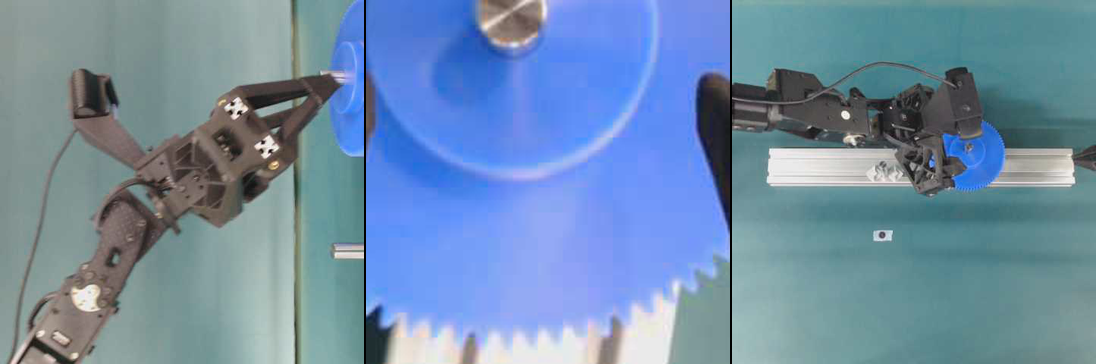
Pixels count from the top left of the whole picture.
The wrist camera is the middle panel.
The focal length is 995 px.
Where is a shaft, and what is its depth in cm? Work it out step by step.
Position in the image: (512, 13)
Edge pixels: (475, 14), (546, 14)
Apparent size = 546 - 475 = 71 px
Actual size ≈ 1.0 cm
Distance = focal length * actual size / apparent size = 995 * 1.0 / 71 = 14.0 cm
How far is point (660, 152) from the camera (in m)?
0.170
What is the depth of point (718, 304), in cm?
22.7
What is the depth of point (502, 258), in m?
0.171
